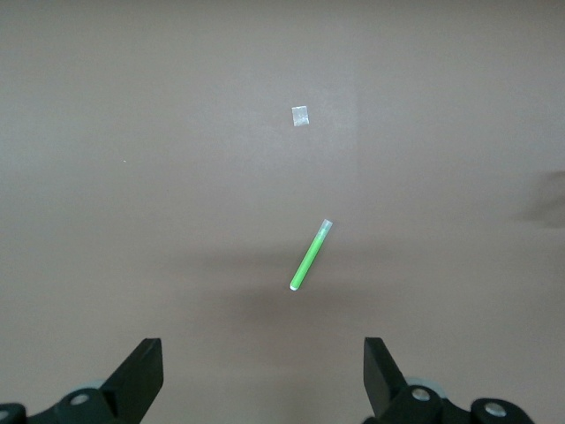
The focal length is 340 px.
the light green pen at (x=311, y=254) depth value (centimetres) = 57
measured depth of the spot at pixel (x=319, y=91) (centimetres) = 55
the spot at pixel (x=334, y=277) depth estimate (centimetres) = 58
